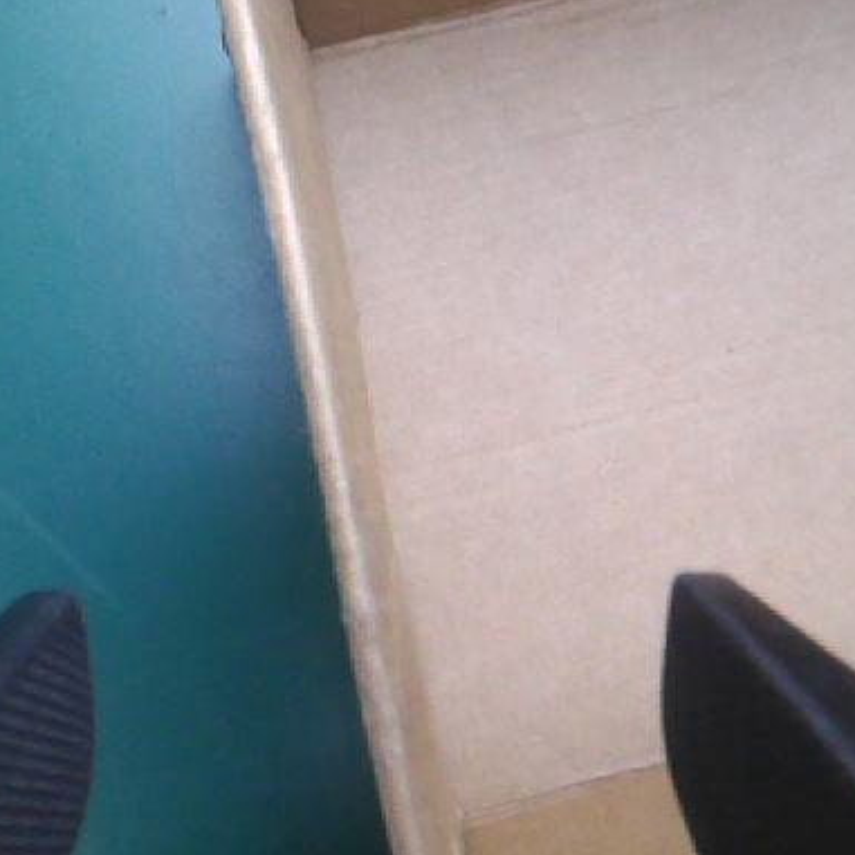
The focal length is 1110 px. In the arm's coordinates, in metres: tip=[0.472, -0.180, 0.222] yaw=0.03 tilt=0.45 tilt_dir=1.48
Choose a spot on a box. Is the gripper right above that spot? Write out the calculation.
Box: at (681, 194)
Going straight down, the gripper lands at: (371, 635)
Error right in the picture: about 0.082 m
Error up in the picture: about 0.083 m
Picture right, in the arm's axes = (cos(yaw), sin(yaw)) = (cos(0.03), sin(0.03)) = (1.000, 0.030)
Picture up, in the arm's axes = (-sin(yaw), cos(yaw)) = (-0.030, 1.000)
Move = error right * picture right + error up * picture up = 0.082 * (1.000, 0.030) + 0.083 * (-0.030, 1.000) = (0.080, 0.085) m
Goal = tip + move = (0.472, -0.180) + (0.080, 0.085) = (0.552, -0.095) m
Length of the move = sqrt(0.080^2 + 0.085^2) = 0.117 m
Lined up (within 0.02 m)? 0.117 >= 0.02, so no
